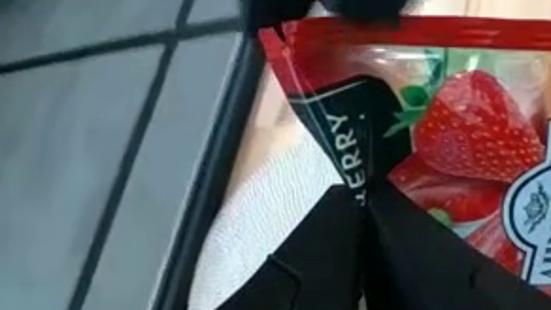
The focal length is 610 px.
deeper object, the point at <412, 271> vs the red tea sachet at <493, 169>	The red tea sachet at <493, 169>.
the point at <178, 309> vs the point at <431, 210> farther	The point at <178, 309>.
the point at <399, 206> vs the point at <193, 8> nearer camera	The point at <399, 206>.
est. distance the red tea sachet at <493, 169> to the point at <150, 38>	261.1 centimetres.
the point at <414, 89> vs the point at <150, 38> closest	The point at <414, 89>.
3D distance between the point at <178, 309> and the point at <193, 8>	213.9 centimetres.
